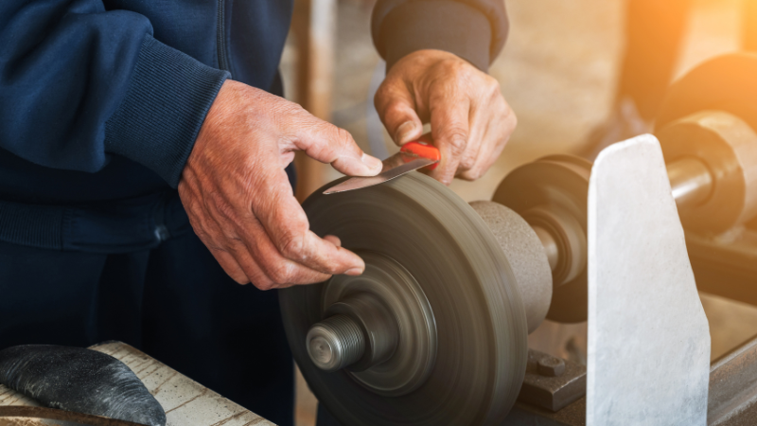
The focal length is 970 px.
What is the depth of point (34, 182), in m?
0.774
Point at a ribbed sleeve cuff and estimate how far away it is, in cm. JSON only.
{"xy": [162, 109], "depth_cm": 66.7}
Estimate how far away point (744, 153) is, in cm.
98.2
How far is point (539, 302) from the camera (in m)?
0.765
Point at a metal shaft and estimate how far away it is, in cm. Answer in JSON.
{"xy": [681, 187], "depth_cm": 97.8}
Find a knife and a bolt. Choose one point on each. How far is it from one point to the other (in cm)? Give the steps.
Knife: pixel (396, 166), depth: about 71.9 cm
Bolt: pixel (335, 343), depth: about 67.2 cm
Gap across the image: about 13.1 cm
Depth gap = 71.9 - 67.2 = 4.7 cm
Distance = sqrt(gap across the image^2 + depth gap^2) = sqrt(13.1^2 + 4.7^2) = 13.9 cm
